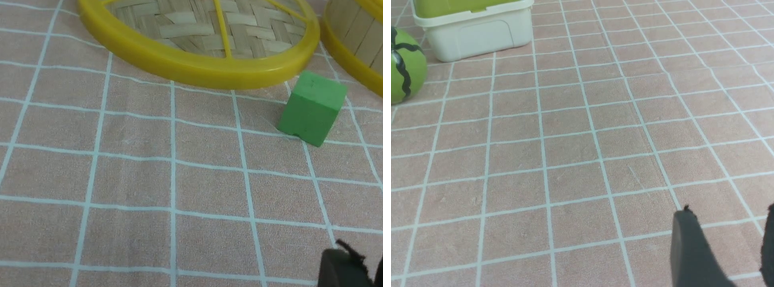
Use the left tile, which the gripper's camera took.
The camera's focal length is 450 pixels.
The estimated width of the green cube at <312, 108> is 3.2 cm.
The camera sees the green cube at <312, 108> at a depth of 27.9 cm.
